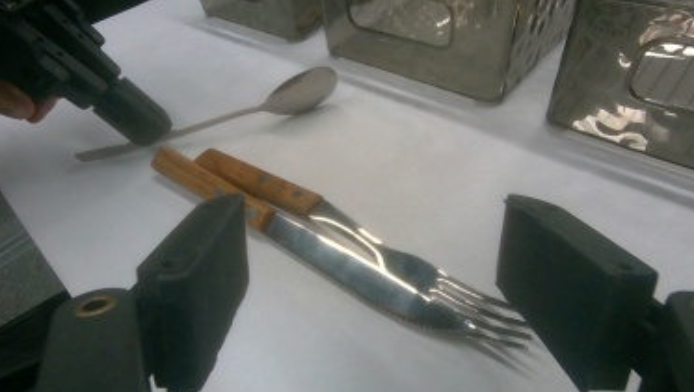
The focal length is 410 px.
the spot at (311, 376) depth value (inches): 6.2
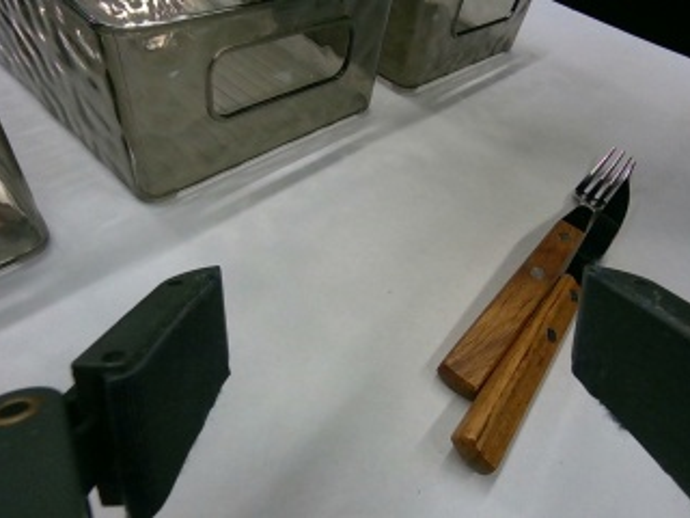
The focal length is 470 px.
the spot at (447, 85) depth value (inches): 12.8
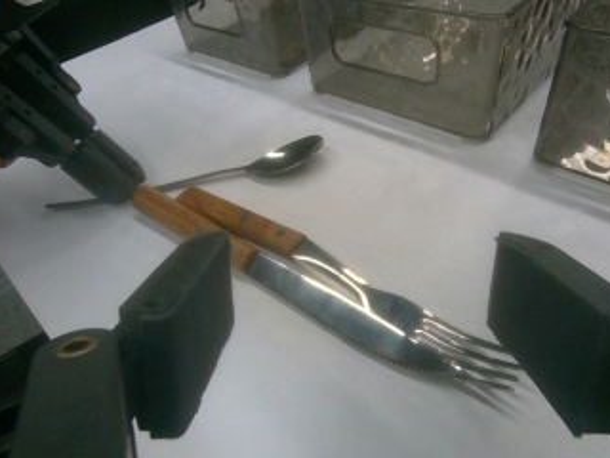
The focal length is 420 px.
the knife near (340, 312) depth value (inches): 7.1
